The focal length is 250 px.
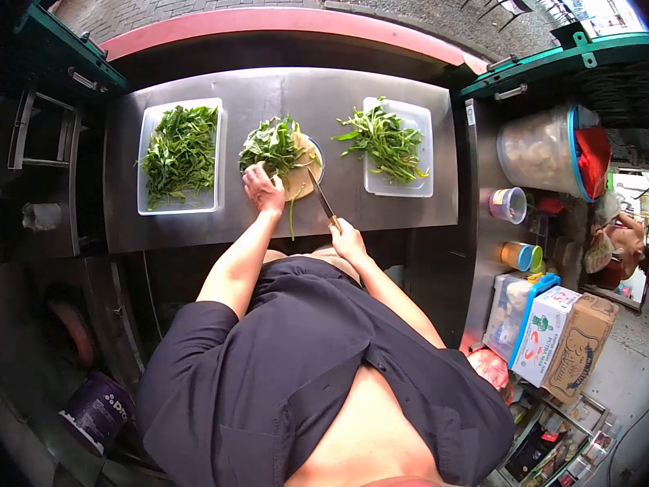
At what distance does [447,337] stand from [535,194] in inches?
33.77

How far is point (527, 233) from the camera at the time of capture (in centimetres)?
98.7

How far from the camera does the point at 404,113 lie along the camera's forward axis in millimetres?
788

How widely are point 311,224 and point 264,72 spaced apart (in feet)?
1.891

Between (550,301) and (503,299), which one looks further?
(503,299)

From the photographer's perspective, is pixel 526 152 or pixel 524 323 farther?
pixel 524 323

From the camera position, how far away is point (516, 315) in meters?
0.853

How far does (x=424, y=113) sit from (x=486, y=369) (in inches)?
47.38

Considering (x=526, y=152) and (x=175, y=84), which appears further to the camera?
(x=526, y=152)

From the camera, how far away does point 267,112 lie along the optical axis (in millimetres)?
706

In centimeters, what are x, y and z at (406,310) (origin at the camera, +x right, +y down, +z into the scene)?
(17.5, 14.5, 50.6)

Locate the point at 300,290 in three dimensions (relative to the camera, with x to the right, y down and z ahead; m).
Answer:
(-0.041, 0.081, 0.422)

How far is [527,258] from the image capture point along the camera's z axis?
0.856m

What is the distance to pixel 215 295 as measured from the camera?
39.1 centimetres

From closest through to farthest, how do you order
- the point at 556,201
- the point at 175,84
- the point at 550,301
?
the point at 175,84, the point at 550,301, the point at 556,201

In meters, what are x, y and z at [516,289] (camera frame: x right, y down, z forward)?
(0.857, 0.206, 0.861)

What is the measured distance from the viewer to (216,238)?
0.760m

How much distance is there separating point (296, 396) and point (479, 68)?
1.424 m

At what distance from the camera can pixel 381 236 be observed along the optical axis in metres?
1.761

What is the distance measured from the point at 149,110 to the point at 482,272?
4.845ft

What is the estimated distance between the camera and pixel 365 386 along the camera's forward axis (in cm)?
21.5

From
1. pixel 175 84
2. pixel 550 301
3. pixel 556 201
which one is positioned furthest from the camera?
pixel 556 201

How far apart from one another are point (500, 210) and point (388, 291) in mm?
700
